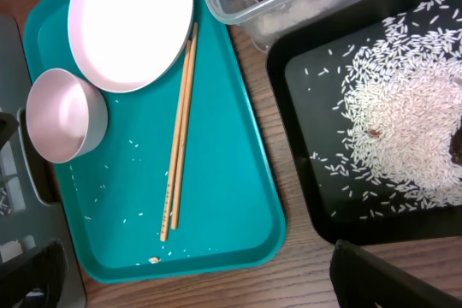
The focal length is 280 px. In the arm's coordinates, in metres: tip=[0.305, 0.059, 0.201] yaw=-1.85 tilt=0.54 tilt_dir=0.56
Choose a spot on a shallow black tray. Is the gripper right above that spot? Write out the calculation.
Shallow black tray: at (447, 222)
Spot straight below the gripper: (281, 173)
Offset right in the image ≈ 0.133 m
Offset up in the image ≈ -0.029 m
Image right, in the arm's axes = (cos(yaw), sin(yaw)) = (cos(-1.85), sin(-1.85)) = (-0.276, -0.961)
Image up, in the arm's axes = (-sin(yaw), cos(yaw)) = (0.961, -0.276)
Move = offset right · image right + offset up · image up = 0.133 · (-0.276, -0.961) + (-0.029) · (0.961, -0.276) = (-0.065, -0.120) m
Target = tip + move = (0.305, 0.059) + (-0.065, -0.120) = (0.240, -0.061) m
Length of the move = √((-0.065)² + (-0.120)²) = 0.136 m
Lined up (within 0.02 m)? 0.136 ≥ 0.02, so no
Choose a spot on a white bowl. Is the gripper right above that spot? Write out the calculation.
White bowl: at (67, 112)
Spot straight below the gripper: (281, 173)
Offset right in the image ≈ -0.296 m
Offset up in the image ≈ 0.069 m
Image right, in the arm's axes = (cos(yaw), sin(yaw)) = (cos(-1.85), sin(-1.85)) = (-0.276, -0.961)
Image up, in the arm's axes = (-sin(yaw), cos(yaw)) = (0.961, -0.276)
Move = offset right · image right + offset up · image up = -0.296 · (-0.276, -0.961) + 0.069 · (0.961, -0.276) = (0.148, 0.265) m
Target = tip + move = (0.305, 0.059) + (0.148, 0.265) = (0.453, 0.324) m
Length of the move = √(0.148² + 0.265²) = 0.304 m
Lined up (within 0.02 m)? 0.304 ≥ 0.02, so no
